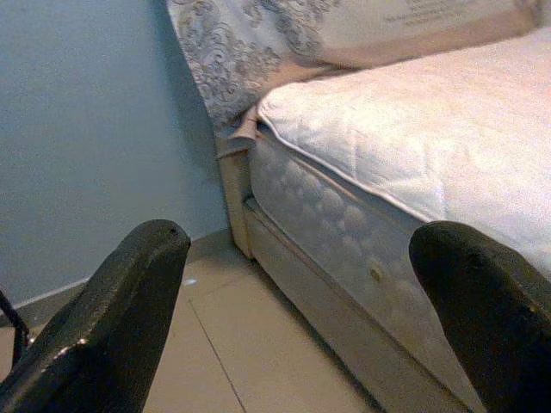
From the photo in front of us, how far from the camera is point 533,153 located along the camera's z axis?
0.487m

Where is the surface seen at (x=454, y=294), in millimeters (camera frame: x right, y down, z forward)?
(42, 22, 83)

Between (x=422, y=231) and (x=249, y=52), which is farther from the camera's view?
(x=249, y=52)

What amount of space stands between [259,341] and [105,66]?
807mm

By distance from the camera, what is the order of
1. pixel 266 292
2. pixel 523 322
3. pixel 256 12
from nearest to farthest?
pixel 523 322, pixel 256 12, pixel 266 292

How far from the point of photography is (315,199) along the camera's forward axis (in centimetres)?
69.8

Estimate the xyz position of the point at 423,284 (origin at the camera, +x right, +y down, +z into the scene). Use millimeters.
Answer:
(41, 23, 98)

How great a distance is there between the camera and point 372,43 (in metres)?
1.007

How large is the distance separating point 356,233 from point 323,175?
0.432 ft

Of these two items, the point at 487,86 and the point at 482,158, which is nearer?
the point at 482,158

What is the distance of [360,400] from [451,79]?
76.7 centimetres

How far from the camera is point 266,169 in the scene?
86.1cm

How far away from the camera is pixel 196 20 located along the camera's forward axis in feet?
2.671

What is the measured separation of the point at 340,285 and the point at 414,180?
0.288m

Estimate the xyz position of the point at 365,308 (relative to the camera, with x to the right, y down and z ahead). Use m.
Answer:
(0.168, 0.200, 0.654)

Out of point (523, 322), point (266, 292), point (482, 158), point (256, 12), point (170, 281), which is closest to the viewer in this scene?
point (523, 322)

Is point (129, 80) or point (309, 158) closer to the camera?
point (309, 158)

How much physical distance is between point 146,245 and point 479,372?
0.078 meters

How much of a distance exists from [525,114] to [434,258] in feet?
2.225

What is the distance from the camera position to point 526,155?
1.592 feet

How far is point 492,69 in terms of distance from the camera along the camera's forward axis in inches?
35.16

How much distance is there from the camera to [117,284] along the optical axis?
2.63 inches

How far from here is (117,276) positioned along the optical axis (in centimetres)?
6.9
